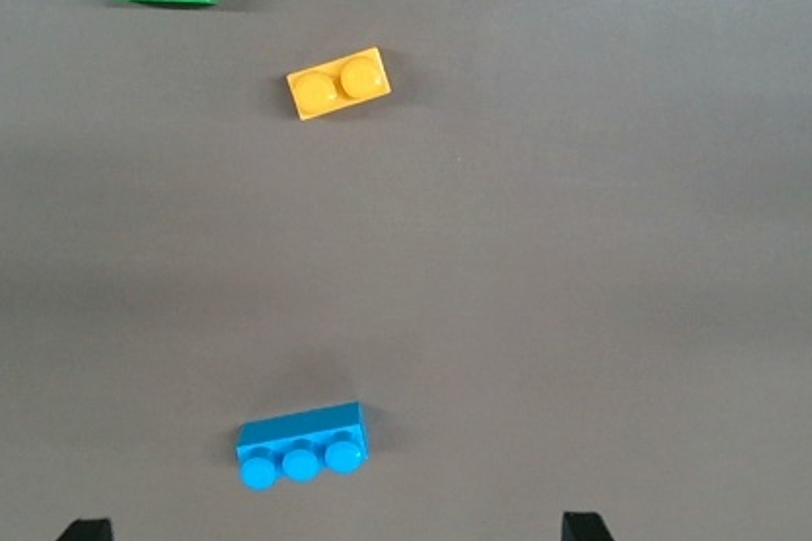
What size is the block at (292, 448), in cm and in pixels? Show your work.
Actual size ≈ 9.6 cm
Endpoints: (237, 459), (365, 435)
Size in pixels = √((365 - 237)² + (459 - 435)²) = 130 px
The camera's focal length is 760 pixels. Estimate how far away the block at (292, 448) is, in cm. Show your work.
Distance from the camera = focal length · actual size / size in pixels = 760 · 9.6 / 130 = 56.1 cm
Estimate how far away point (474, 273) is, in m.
0.572
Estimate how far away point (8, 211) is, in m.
0.539
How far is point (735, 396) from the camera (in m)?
0.615
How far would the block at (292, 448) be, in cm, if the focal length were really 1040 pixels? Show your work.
Distance from the camera = focal length · actual size / size in pixels = 1040 · 9.6 / 130 = 76.8 cm
